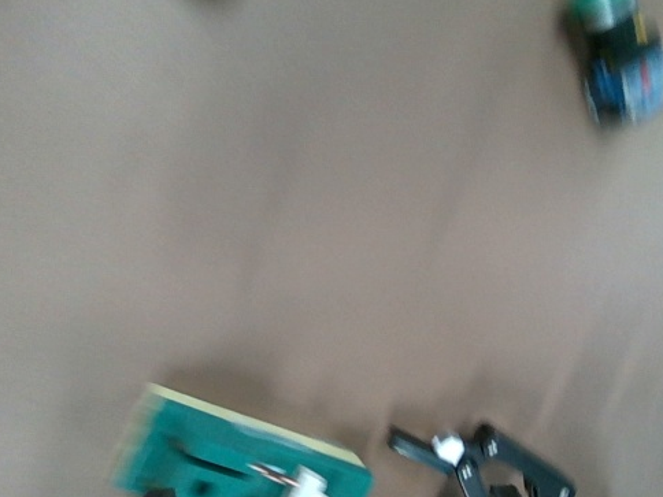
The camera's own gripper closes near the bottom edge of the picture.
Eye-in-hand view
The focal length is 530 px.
Sideways, where's the load switch near (222, 468) compared to the fingertips in millimeters?
left: 52
Along the approach axis only, how far from the fingertips to the load switch near (222, 468) in millimeters?
64
